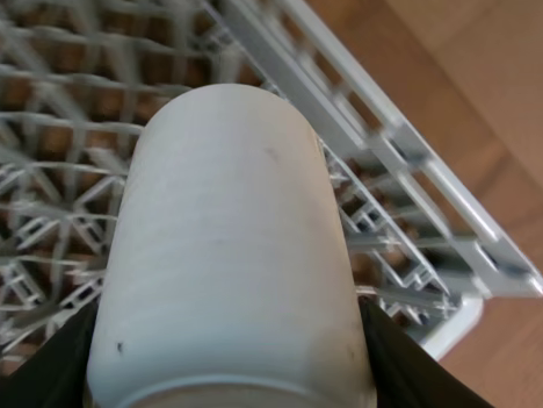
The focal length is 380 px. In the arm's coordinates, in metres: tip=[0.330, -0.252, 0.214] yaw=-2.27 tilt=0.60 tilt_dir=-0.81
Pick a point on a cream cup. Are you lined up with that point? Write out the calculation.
Cream cup: at (227, 222)
Where the gripper would land, going straight down: (217, 335)
Offset right in the picture ≈ 0.001 m
Offset up in the picture ≈ 0.027 m
Picture right, in the arm's axes = (cos(yaw), sin(yaw)) = (cos(-2.27), sin(-2.27)) = (-0.644, -0.765)
Picture up, in the arm's axes = (-sin(yaw), cos(yaw)) = (0.765, -0.644)
Move = offset right × picture right + offset up × picture up = 0.001 × (-0.644, -0.765) + 0.027 × (0.765, -0.644) = (0.020, -0.018) m
Goal = tip + move = (0.330, -0.252) + (0.020, -0.018) = (0.350, -0.270) m
Distance to move = √(0.020² + (-0.018)²) = 0.027 m
Lined up (within 0.02 m)? 0.027 ≥ 0.02, so no
